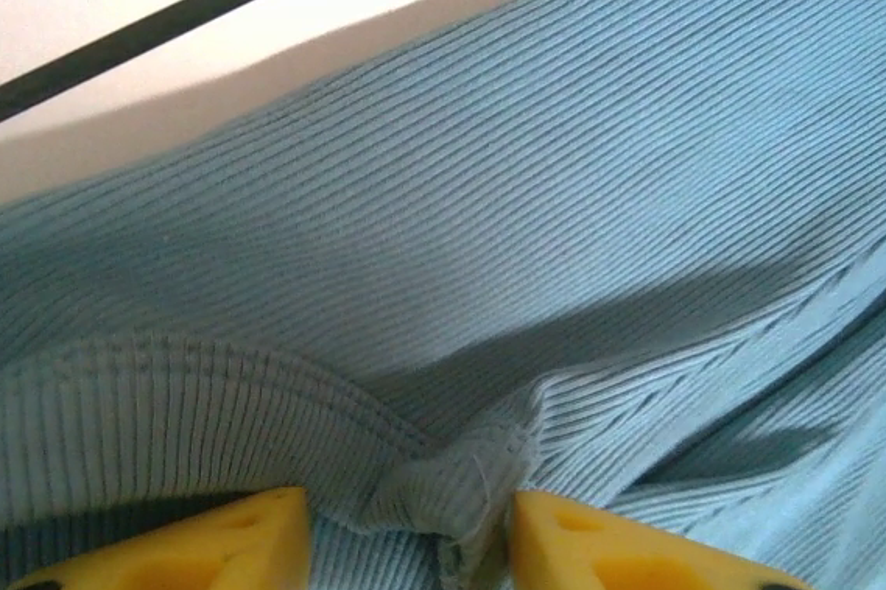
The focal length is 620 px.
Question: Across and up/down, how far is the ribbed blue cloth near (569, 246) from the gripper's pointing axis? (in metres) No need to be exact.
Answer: right: 0.03 m, up: 0.03 m

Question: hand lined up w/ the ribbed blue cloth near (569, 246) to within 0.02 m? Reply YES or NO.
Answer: NO

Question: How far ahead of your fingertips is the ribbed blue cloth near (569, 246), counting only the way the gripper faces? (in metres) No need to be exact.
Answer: 0.03 m

